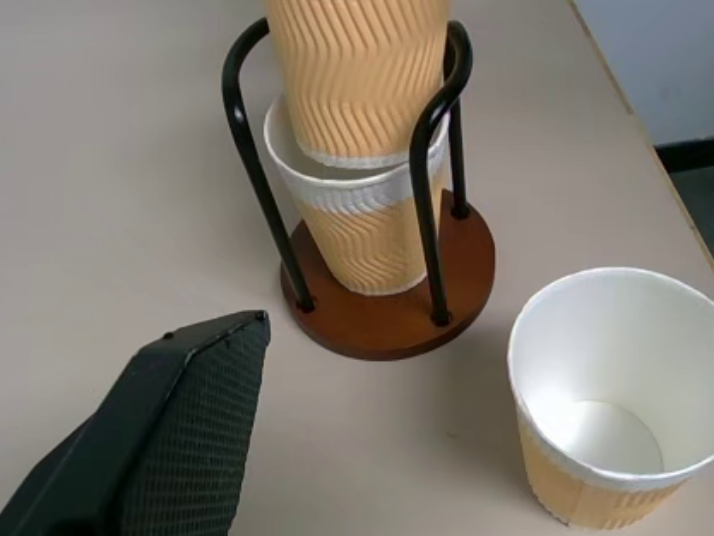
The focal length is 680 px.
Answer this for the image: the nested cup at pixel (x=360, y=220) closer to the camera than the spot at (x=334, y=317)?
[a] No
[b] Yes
b
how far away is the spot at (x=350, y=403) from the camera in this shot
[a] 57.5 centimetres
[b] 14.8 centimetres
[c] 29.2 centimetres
c
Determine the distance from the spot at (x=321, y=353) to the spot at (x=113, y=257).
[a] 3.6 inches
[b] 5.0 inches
b
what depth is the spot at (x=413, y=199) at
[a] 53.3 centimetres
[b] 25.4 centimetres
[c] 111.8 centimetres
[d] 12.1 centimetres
b
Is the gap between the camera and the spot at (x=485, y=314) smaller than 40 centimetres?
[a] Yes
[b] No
a
